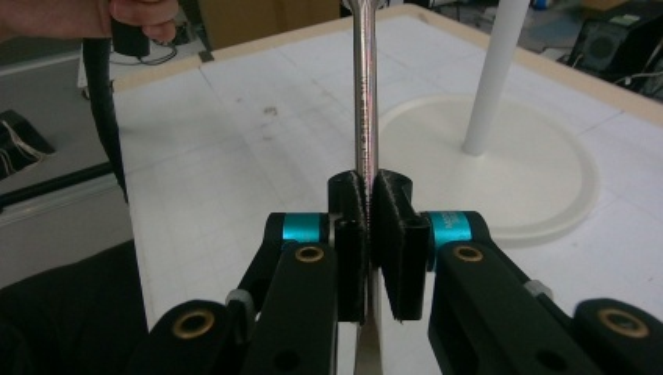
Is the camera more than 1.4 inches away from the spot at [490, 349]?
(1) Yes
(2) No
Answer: 1
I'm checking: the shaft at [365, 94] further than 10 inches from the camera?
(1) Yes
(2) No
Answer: 2
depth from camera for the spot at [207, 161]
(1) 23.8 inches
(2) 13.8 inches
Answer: 2
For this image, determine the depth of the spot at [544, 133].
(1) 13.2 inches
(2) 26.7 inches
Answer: 1
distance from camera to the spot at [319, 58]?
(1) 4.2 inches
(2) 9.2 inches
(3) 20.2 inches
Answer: 3
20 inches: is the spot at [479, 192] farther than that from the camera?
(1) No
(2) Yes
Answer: 1
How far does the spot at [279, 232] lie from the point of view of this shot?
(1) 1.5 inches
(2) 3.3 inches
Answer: 2
